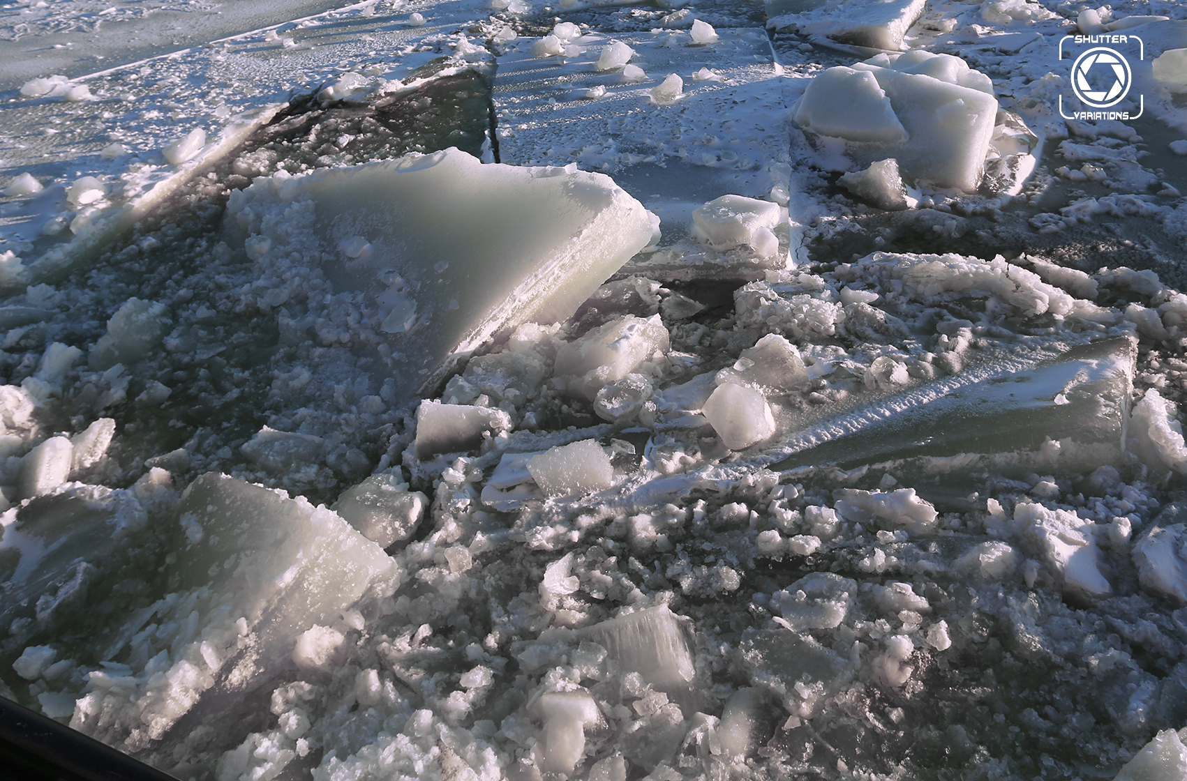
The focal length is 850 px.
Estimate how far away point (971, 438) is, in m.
2.344
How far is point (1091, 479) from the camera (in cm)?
226.9
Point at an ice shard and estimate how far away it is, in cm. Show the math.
Location: (444, 245)
Endpoints: (230, 231), (640, 248)
Apparent size = sqrt((640 - 230)^2 + (248 - 231)^2) = 410 px
Physical size: about 140.0 cm
Depth = focal length * physical size / apparent size = 850 * 140.0 / 410 = 290.2 cm
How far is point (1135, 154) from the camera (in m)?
3.614
